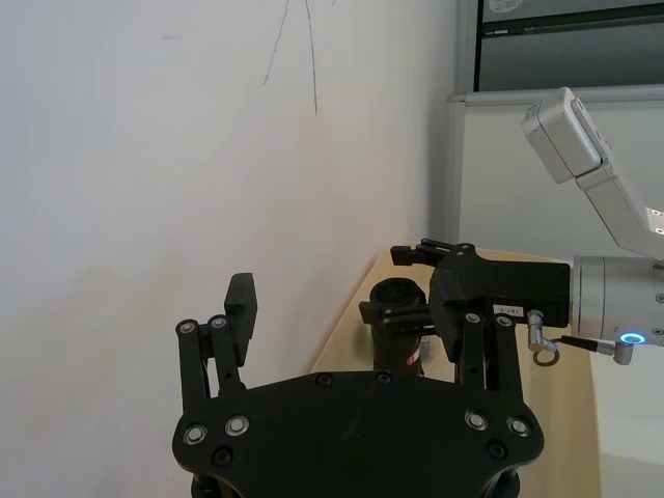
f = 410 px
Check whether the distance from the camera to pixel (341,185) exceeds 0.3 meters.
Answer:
Yep.
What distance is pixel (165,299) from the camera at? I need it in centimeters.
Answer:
Approx. 25.7 centimeters.
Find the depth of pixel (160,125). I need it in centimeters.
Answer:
Approx. 24.3 centimeters.
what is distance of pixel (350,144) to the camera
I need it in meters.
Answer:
Approx. 0.504 meters.
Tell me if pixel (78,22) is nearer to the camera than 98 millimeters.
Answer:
Nope.
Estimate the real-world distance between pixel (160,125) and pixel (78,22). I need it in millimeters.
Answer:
Approx. 63 millimeters.
